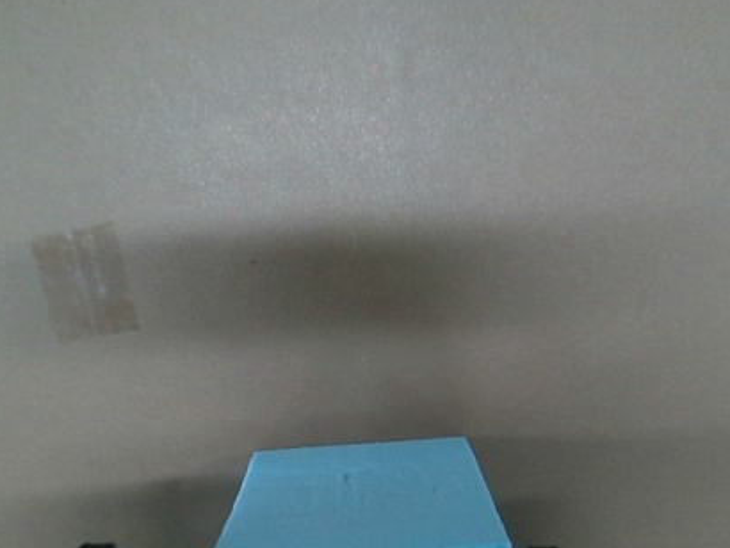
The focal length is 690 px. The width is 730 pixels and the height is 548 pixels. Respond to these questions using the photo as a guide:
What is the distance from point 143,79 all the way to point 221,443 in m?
0.099

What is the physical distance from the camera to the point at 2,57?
0.576ft

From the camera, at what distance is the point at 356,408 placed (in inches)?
7.45

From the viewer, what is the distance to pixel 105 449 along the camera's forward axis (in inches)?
7.44

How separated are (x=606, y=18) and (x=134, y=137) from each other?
0.408 ft

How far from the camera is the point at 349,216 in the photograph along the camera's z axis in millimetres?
182

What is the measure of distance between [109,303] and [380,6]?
105mm

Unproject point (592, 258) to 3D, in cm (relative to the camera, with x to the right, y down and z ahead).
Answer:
(6.1, -0.4, 18.5)

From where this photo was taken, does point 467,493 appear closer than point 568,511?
Yes

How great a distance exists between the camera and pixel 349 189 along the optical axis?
0.181 m

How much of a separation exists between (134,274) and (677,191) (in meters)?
0.146

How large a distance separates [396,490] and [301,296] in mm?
56

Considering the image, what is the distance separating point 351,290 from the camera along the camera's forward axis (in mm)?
185

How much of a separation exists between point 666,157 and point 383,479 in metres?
0.111

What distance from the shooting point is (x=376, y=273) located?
0.606 ft

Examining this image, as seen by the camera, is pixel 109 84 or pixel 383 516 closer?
pixel 383 516

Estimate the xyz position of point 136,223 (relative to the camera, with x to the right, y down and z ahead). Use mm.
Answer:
(-60, -13, 181)

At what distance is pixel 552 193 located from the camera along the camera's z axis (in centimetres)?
18.2

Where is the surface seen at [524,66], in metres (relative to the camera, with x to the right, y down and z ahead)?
(0.041, -0.053, 0.178)

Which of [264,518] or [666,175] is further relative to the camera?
[666,175]

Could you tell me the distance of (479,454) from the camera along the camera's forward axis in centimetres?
19.2
